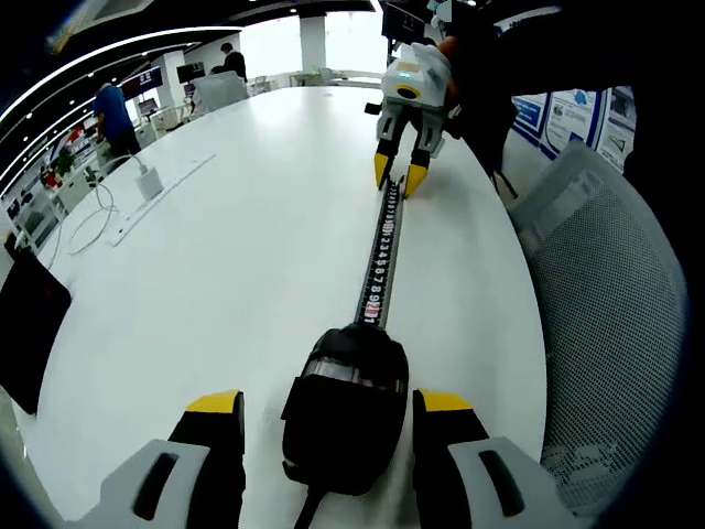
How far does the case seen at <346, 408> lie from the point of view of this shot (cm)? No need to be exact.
Approximately 7cm.
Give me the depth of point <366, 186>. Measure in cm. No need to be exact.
Approximately 32cm.
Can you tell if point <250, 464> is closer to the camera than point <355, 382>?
Nope.
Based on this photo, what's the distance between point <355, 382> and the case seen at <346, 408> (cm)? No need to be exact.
Approximately 1cm.
